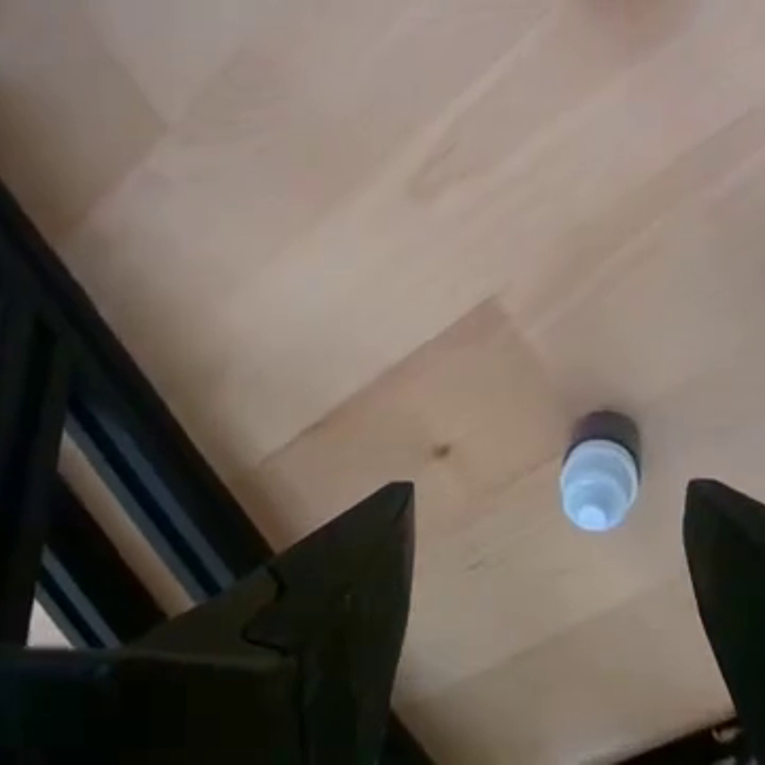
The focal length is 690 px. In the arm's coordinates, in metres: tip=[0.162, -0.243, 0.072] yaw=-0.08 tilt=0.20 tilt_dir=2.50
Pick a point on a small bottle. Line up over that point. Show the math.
Small bottle: pixel (598, 472)
Where the gripper would land: (554, 385)
Error right in the image ≈ 0.011 m
Error up in the image ≈ -0.013 m
Image right, in the arm's axes = (cos(yaw), sin(yaw)) = (cos(-0.08), sin(-0.08)) = (0.997, -0.080)
Image up, in the arm's axes = (-sin(yaw), cos(yaw)) = (0.080, 0.997)
Move = error right × image right + error up × image up = 0.011 × (0.997, -0.080) + (-0.013) × (0.080, 0.997) = (0.010, -0.014) m
Goal = tip + move = (0.162, -0.243) + (0.010, -0.014) = (0.172, -0.257) m
Distance to move = √(0.010² + (-0.014)²) = 0.017 m
Lined up before moving (within 0.02 m)? 0.017 < 0.02, so yes
